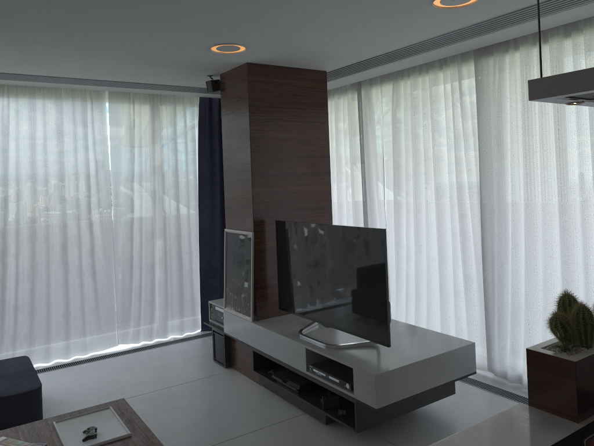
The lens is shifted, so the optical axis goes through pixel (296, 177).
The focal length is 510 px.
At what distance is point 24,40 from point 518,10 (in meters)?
3.05

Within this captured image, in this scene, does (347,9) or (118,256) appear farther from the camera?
(118,256)

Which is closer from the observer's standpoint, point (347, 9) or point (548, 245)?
point (347, 9)

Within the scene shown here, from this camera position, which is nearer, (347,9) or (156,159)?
(347,9)

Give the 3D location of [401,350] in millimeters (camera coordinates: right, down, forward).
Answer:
(659, 1090, 3227)

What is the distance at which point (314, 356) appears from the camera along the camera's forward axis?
11.3 ft

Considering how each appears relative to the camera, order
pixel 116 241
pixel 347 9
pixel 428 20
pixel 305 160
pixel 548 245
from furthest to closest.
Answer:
pixel 116 241 > pixel 305 160 > pixel 548 245 > pixel 428 20 > pixel 347 9

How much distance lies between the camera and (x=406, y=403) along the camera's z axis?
3208mm

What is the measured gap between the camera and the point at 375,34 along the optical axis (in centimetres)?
343

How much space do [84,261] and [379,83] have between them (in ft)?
11.0

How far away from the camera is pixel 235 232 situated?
14.1 feet

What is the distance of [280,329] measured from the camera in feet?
12.4

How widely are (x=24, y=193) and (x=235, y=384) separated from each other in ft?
8.46

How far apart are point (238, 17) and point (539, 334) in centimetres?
301

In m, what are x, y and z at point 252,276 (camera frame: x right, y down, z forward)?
(-0.35, 0.78, 4.03)

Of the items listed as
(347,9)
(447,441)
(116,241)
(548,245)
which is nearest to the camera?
(447,441)

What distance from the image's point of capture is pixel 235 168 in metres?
4.28

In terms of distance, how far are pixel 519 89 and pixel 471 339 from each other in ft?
6.59

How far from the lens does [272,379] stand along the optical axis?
3808 mm

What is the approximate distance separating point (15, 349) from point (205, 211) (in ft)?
7.13

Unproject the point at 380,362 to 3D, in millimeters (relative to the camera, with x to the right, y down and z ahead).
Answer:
(497, 1095, 3039)

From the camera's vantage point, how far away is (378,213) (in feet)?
16.5

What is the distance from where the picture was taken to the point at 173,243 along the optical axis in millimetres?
5442
